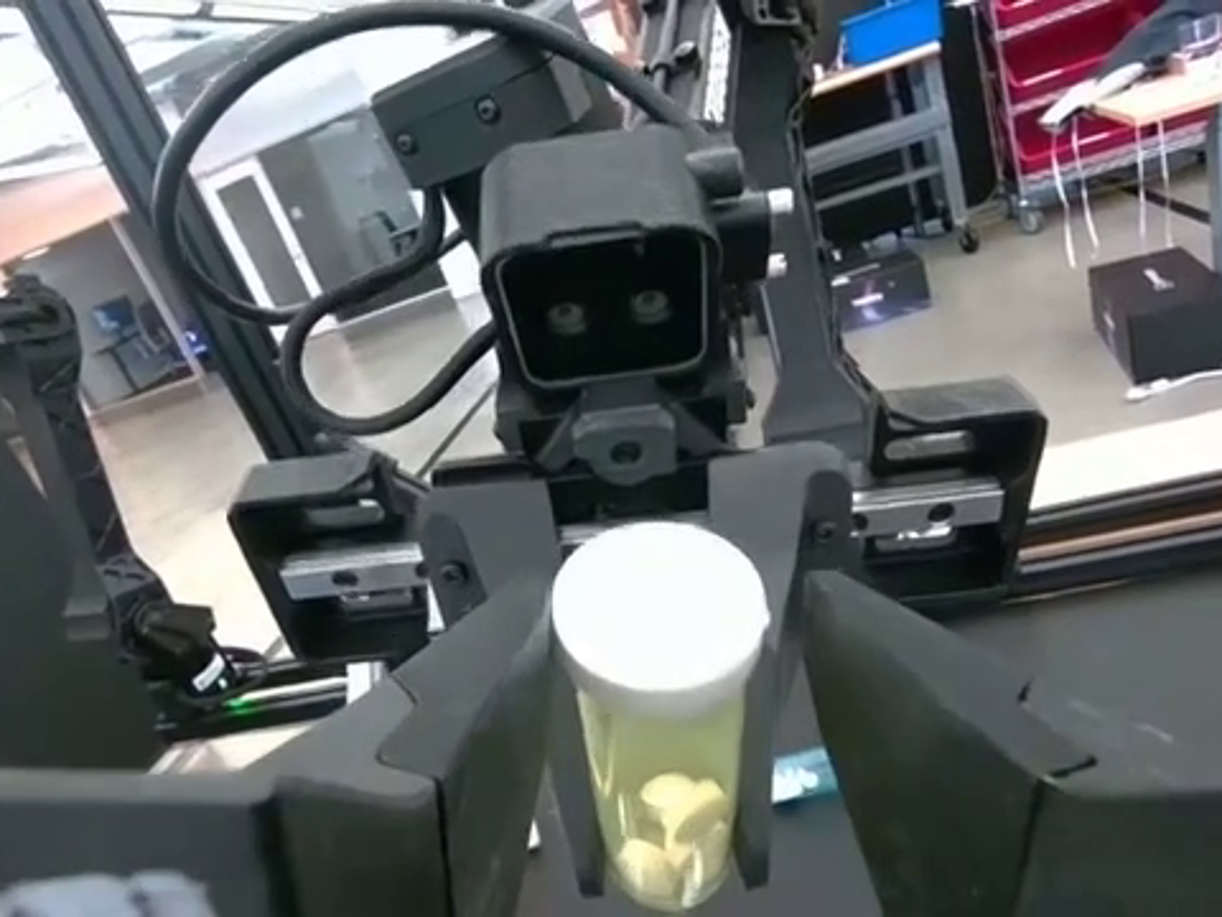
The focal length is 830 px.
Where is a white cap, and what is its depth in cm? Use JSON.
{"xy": [658, 602], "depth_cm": 10.3}
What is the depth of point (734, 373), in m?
0.194
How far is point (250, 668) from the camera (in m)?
0.766
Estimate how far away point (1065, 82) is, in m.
3.689
